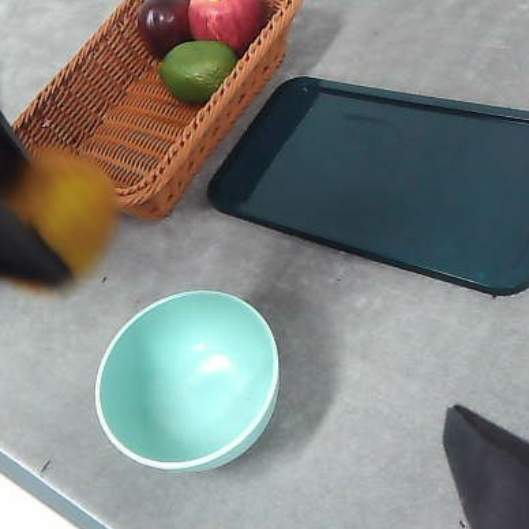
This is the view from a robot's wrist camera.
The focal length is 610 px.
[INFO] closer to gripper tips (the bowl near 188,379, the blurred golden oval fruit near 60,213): The blurred golden oval fruit
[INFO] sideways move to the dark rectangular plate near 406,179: Right: 5.8 inches
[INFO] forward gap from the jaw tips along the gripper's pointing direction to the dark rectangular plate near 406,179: 14.6 inches
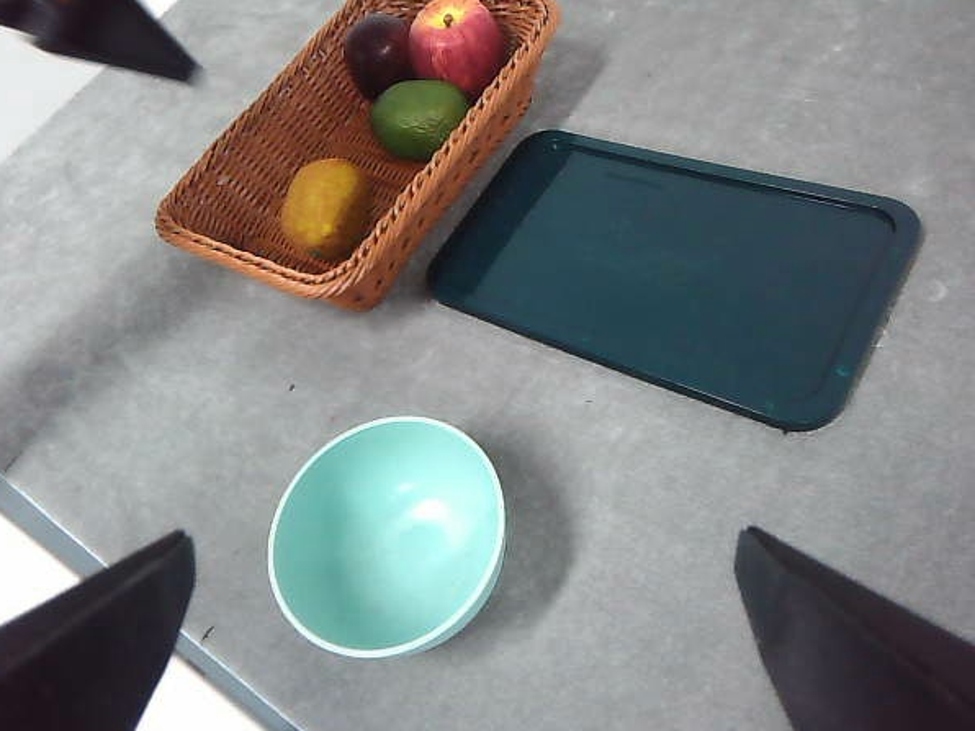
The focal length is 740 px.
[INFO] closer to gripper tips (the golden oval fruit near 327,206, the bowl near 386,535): The bowl
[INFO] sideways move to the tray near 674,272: Right: 5.0 inches
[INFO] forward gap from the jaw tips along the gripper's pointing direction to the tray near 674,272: 13.3 inches
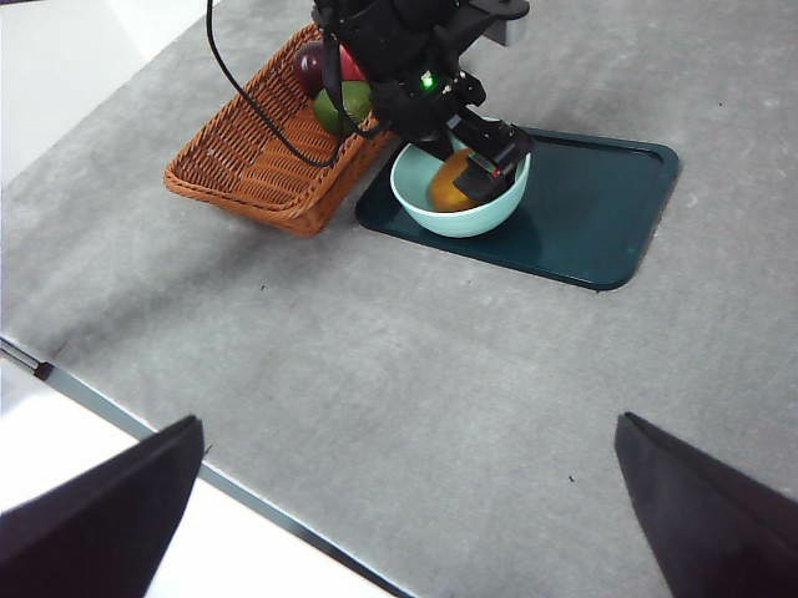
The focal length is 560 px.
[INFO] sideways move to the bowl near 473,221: Right: 2.0 inches
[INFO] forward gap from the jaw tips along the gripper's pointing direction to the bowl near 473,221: 13.4 inches
